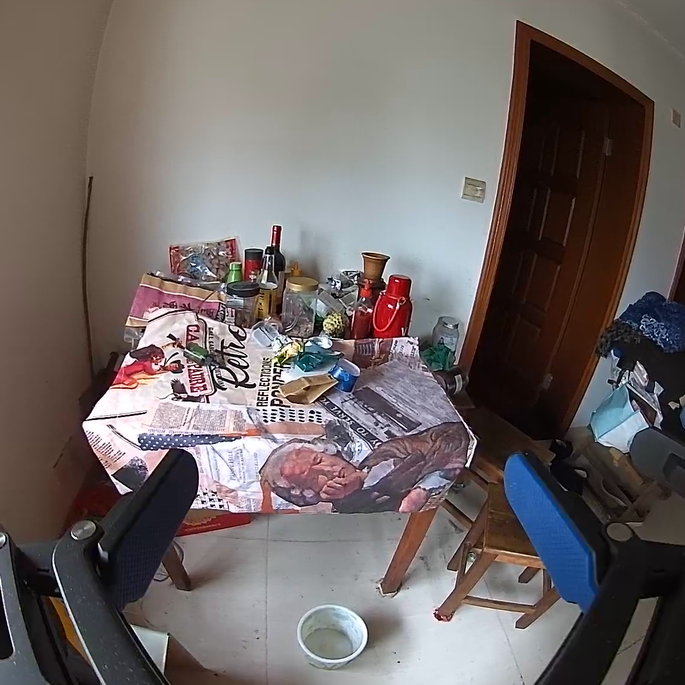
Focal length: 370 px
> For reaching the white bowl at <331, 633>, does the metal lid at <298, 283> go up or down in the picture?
down
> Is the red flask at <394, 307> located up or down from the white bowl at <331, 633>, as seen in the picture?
up
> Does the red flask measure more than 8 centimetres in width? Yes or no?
yes
